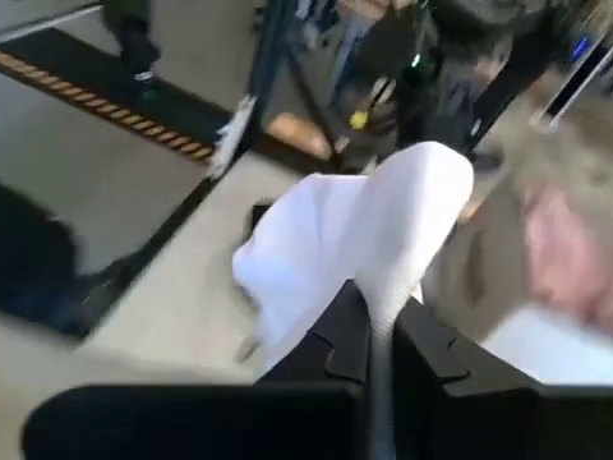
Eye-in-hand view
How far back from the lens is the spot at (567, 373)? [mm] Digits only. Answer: 482
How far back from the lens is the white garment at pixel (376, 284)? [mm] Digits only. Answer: 97
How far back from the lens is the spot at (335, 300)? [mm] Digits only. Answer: 89
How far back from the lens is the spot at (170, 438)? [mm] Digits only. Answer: 36
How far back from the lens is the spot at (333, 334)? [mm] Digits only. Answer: 72
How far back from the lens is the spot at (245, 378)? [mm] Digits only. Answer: 511
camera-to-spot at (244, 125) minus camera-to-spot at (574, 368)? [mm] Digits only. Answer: 236
